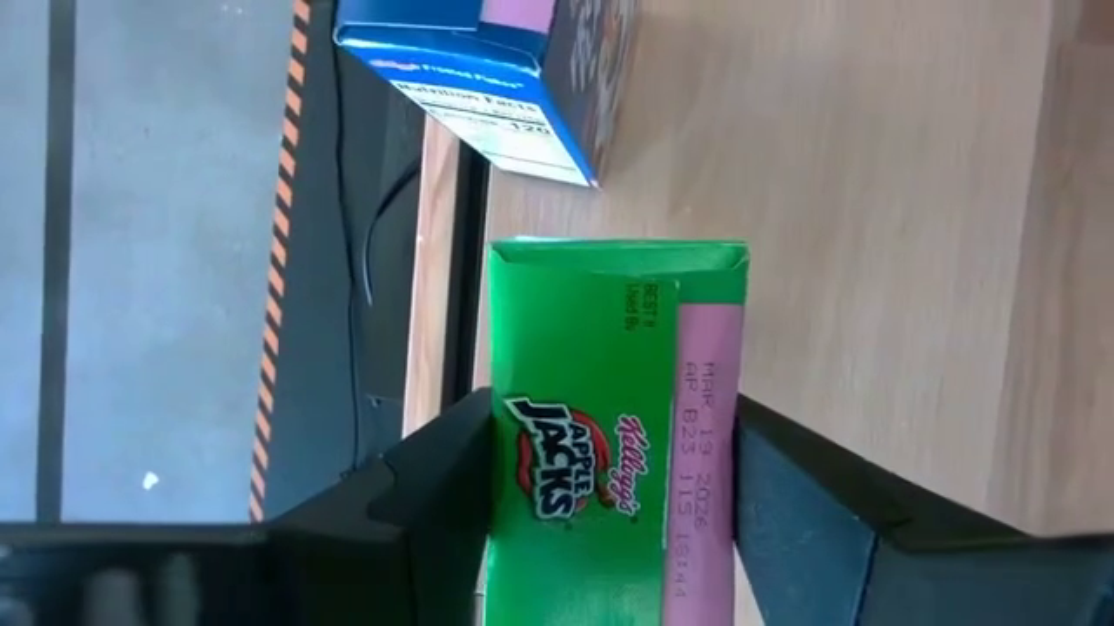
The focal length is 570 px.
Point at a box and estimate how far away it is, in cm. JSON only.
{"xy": [617, 312], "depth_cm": 8.4}
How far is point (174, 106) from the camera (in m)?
1.263
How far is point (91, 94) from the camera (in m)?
1.300
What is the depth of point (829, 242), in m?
0.206
